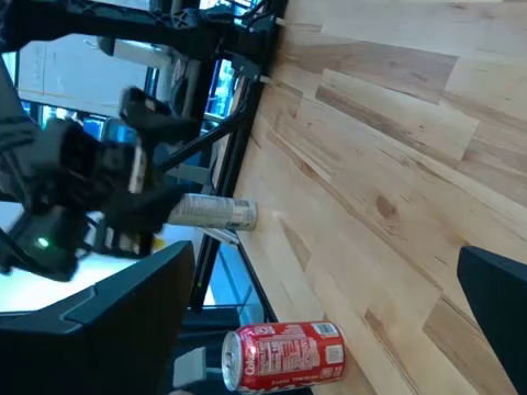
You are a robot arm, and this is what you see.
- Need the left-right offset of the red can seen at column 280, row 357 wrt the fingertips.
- Left by 3.0 cm.
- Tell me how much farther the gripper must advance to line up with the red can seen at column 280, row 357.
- About 17.4 cm.
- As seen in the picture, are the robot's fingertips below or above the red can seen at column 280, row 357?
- Above.
